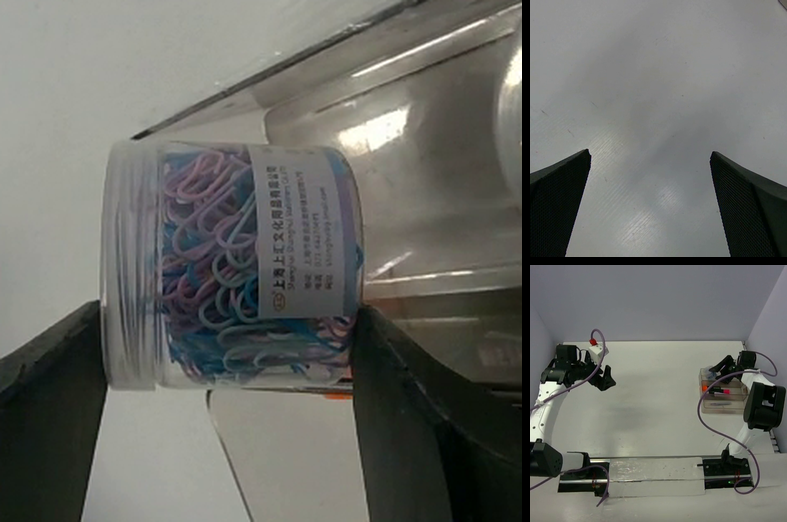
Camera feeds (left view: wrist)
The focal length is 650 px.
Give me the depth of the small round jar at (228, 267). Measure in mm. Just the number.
125
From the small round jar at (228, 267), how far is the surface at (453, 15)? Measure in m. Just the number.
0.098
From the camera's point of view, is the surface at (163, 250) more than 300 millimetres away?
no
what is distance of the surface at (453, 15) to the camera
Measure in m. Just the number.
0.170
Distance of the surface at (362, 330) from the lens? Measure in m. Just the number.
0.129
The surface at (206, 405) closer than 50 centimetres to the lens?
yes
